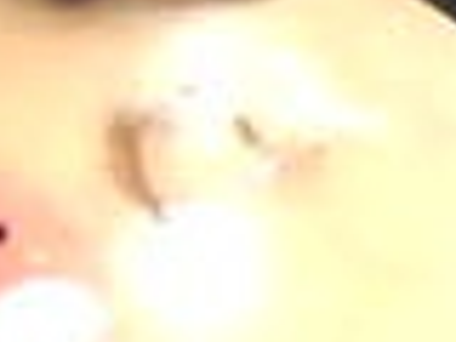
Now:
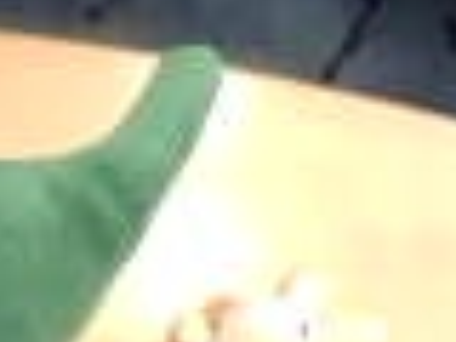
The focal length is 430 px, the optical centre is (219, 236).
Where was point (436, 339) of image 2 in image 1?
[432, 205]
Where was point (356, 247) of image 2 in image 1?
[359, 85]
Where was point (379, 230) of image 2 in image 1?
[381, 80]
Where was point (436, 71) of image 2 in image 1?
hidden
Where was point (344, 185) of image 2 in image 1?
[351, 30]
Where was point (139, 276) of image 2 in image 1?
[159, 35]
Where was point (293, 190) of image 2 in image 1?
[305, 17]
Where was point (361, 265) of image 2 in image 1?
[363, 102]
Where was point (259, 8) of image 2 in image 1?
out of view
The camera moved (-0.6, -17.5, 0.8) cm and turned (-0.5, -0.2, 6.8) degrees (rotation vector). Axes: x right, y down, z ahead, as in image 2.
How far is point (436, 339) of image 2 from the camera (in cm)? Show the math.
In image 1: (432, 205)
Lens distortion: too large to triangulate
Depth: about 42.2 cm
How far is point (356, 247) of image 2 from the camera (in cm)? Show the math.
In image 1: (359, 85)
Lens distortion: too large to triangulate
Depth: about 37.8 cm
